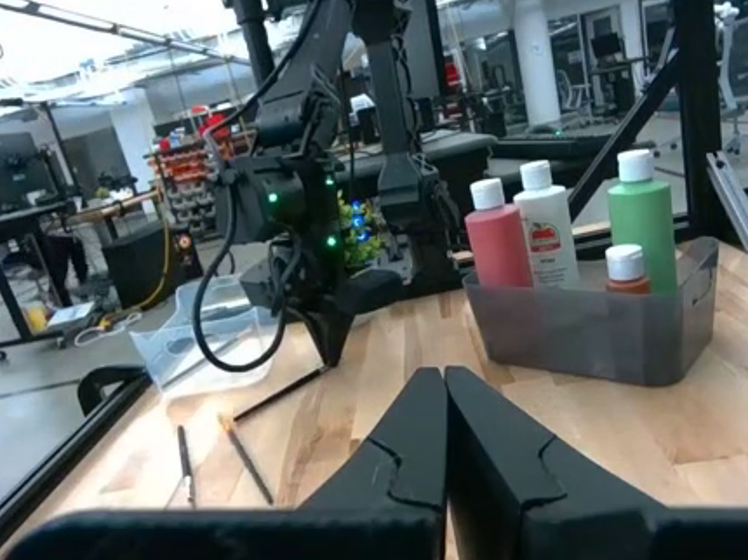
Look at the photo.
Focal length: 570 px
(1) distance gripper fingertips→the green bottle at (639, 195)?
Solution: Roughly 41.0 centimetres.
(2) Sideways move to line up with the red bottle at (493, 223), please.
Solution: Right: 7.9 centimetres.
(3) Along the gripper's forward direction, how far do the fingertips have left to the red bottle at (493, 223)?
Solution: Roughly 39.3 centimetres.
